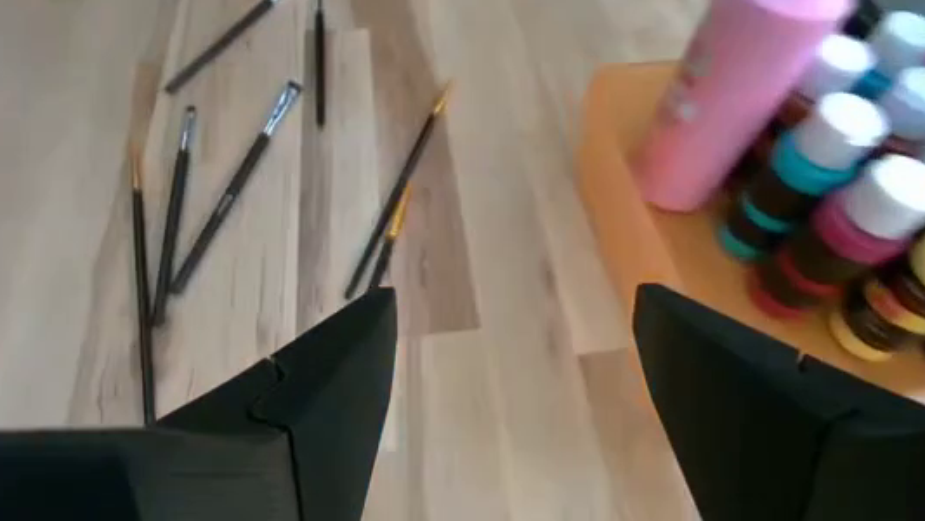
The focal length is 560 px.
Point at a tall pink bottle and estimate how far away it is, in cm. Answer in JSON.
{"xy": [783, 0], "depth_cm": 21.2}
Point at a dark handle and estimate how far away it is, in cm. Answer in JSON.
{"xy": [259, 146], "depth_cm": 32.4}
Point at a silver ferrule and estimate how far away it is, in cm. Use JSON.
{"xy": [290, 94], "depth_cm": 35.1}
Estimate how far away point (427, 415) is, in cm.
25.1
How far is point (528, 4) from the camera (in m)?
0.421
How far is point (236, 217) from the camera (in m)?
0.300
